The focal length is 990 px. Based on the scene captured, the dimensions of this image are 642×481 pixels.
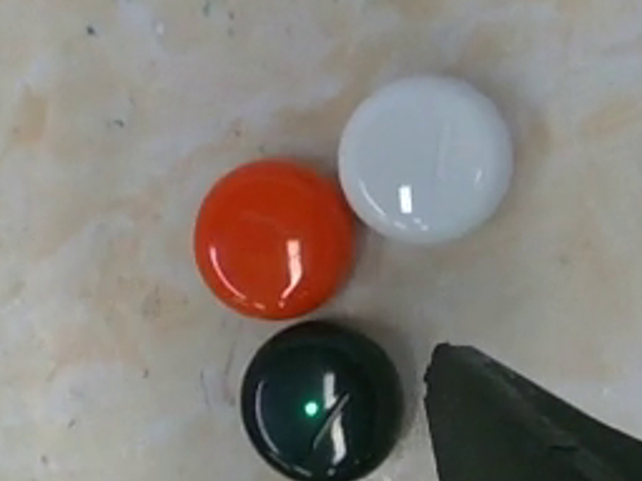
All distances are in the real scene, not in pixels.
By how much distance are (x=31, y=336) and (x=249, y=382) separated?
89 millimetres

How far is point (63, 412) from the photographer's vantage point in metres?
0.33

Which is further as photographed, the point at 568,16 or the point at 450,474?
the point at 568,16

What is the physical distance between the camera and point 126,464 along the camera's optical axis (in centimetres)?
32.6

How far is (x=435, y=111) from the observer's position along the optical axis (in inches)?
11.16

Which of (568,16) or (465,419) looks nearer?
(465,419)

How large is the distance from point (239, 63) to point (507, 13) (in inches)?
3.32

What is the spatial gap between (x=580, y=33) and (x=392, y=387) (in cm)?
11.5

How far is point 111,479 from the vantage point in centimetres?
32.8

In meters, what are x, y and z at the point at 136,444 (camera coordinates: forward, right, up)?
(0.326, -0.062, -0.069)

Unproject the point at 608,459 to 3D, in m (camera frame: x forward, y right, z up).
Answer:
(0.101, 0.028, -0.022)

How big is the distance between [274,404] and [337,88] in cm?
10.0

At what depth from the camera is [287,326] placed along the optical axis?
0.31 m

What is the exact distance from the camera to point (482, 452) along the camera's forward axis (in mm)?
127

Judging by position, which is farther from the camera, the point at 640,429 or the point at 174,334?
the point at 174,334

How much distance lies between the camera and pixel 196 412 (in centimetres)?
32.1

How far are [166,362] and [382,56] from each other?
121mm

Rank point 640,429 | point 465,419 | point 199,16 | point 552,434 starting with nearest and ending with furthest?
1. point 552,434
2. point 465,419
3. point 640,429
4. point 199,16

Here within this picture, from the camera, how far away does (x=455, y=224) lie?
28.4 cm

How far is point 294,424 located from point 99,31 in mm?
149

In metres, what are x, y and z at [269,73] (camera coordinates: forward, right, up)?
(0.316, -0.017, 0.054)

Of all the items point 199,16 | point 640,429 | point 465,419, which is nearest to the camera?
point 465,419

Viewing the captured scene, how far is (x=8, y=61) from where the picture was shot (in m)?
0.34
